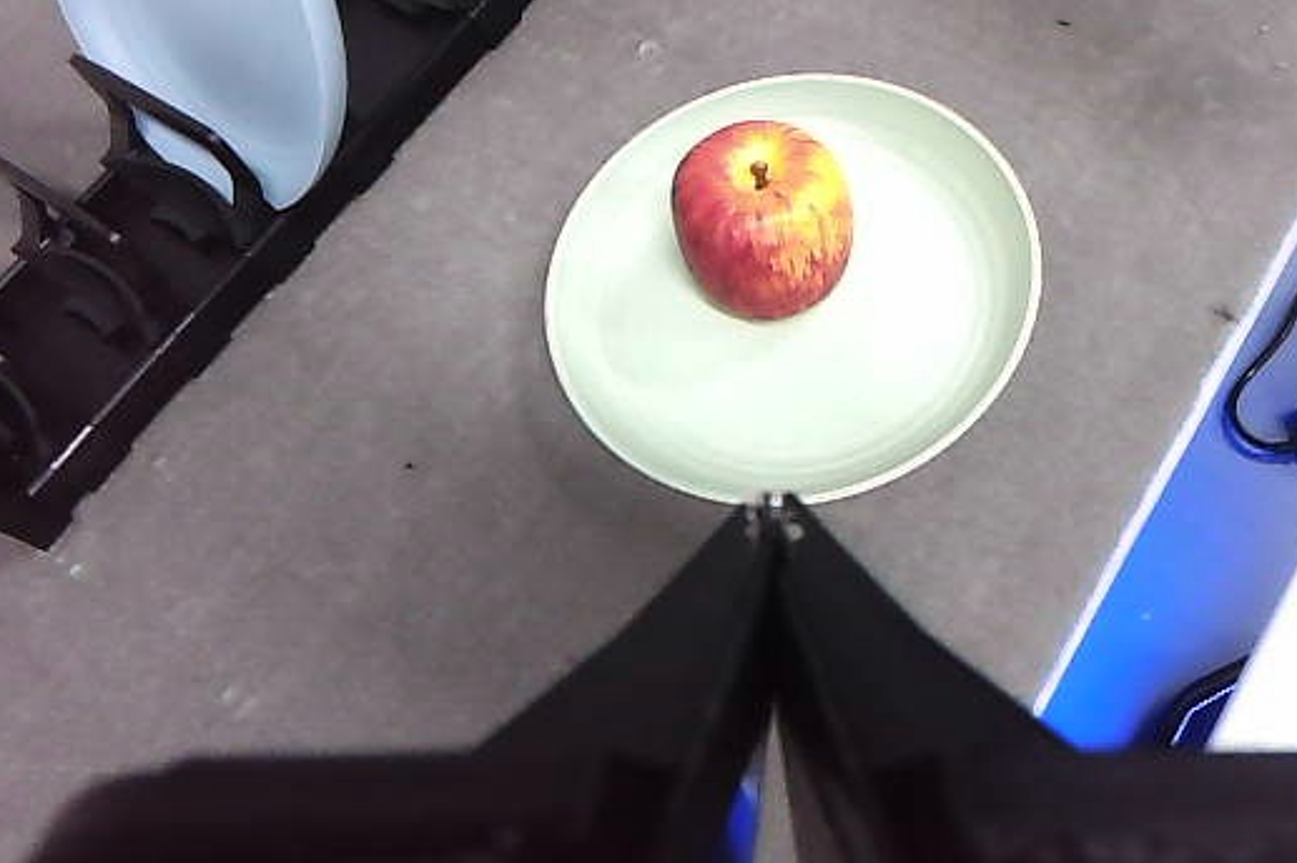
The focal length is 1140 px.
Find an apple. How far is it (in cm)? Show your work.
Pixel: (763, 219)
Edge pixels: (763, 121), (763, 319)
Apparent size = 319 - 121 = 198 px
Real size ≈ 7.9 cm
Distance = focal length · real size / apparent size = 1140 · 7.9 / 198 = 45.5 cm
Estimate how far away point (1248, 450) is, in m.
1.147
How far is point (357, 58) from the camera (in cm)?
57.7
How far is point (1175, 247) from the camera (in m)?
0.462
